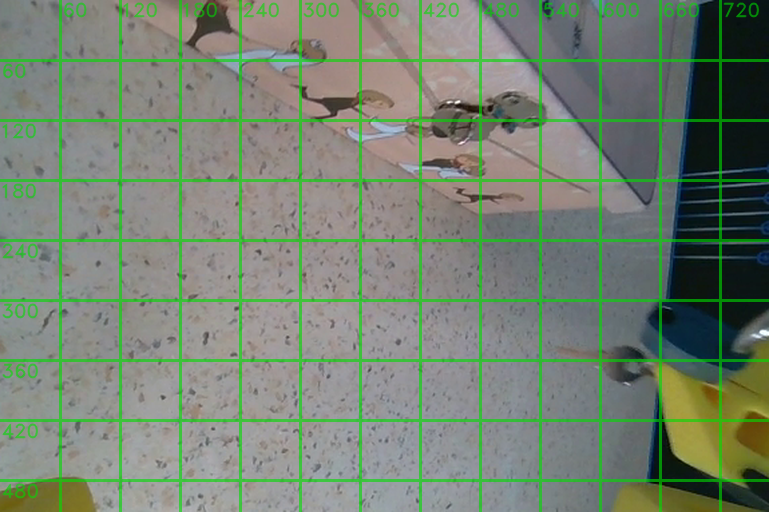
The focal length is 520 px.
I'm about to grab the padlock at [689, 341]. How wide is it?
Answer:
18 millimeters
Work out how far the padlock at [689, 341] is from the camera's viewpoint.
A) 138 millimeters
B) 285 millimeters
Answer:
A) 138 millimeters
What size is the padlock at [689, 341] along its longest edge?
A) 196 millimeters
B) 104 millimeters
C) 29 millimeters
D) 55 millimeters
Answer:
C) 29 millimeters
